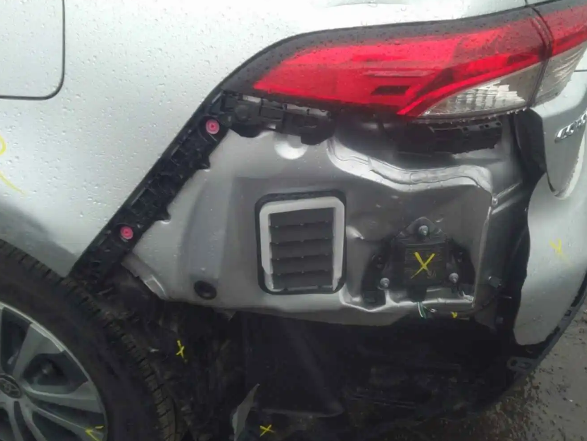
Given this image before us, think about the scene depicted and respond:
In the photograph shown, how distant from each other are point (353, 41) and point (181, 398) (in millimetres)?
875

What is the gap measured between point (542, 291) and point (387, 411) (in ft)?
1.51

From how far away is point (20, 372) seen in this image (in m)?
1.68

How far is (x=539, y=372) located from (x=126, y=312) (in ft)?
5.07

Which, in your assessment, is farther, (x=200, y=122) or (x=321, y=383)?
(x=321, y=383)

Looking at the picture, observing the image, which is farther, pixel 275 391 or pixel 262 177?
pixel 275 391

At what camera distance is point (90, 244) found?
4.67 feet

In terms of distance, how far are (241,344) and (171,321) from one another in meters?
0.20

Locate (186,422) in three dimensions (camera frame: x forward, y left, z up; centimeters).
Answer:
(160, 24, -46)

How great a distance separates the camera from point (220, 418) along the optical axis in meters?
1.63

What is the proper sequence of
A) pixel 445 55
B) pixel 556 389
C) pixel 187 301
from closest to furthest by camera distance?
pixel 445 55 < pixel 187 301 < pixel 556 389

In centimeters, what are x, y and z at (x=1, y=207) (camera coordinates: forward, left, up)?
(146, 61, 3)

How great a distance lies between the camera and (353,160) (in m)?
1.27

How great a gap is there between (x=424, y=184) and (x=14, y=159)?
0.83 metres

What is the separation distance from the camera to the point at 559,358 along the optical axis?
8.04ft

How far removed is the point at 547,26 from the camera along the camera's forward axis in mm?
1279

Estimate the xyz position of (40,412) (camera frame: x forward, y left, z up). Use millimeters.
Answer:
(1738, 629, -476)

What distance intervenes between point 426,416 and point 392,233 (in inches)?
21.4

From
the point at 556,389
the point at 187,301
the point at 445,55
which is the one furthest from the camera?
the point at 556,389

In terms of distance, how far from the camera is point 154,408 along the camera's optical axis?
162cm

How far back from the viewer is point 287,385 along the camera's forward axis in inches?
65.1

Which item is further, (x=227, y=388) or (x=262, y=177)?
(x=227, y=388)

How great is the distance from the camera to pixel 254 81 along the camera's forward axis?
4.03 feet
